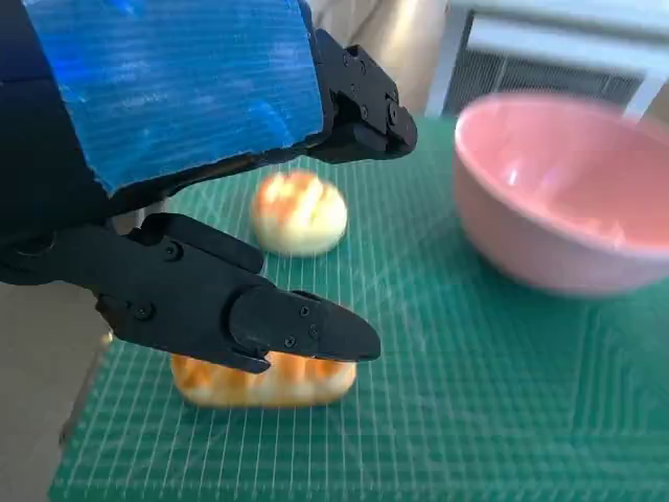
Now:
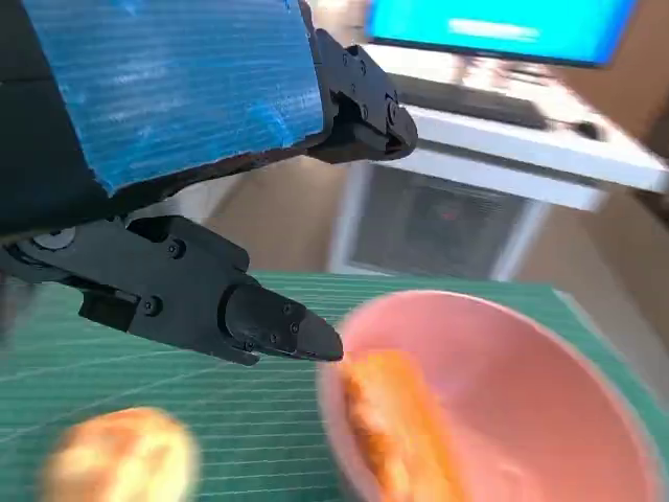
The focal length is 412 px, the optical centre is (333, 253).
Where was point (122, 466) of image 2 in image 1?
[301, 195]
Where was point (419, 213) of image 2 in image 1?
hidden
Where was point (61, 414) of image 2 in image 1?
[240, 187]
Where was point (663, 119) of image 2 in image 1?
out of view
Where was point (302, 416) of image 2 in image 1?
[419, 201]
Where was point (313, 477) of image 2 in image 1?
[431, 235]
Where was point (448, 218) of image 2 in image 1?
hidden
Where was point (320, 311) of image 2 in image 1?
[427, 137]
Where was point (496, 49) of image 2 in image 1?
out of view
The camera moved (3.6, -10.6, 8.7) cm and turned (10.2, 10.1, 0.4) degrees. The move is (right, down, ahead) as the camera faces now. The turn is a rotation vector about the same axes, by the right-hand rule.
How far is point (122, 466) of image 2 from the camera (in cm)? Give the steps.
Same point in image 1: (301, 195)
Lens distortion: small
Without the rotation = (301, 195) rotated by (-10.2, -10.1, -0.4) degrees = (226, 269)
Shift in y = 269 - 466 = -197 px
Pixels from centre = 269 - 253 = 16 px
Depth = (focal length * move down - pixels from centre * move ahead) / shift = (412 * (-10.6) - 16 * 8.7) / (-197) = (-4367.2 - 139.2) / (-197) = -4506.4 / (-197) = 22.9 cm
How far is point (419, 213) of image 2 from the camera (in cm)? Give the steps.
Same point in image 1: hidden, so can't triangulate
Estimated depth ≈ 136.6 cm
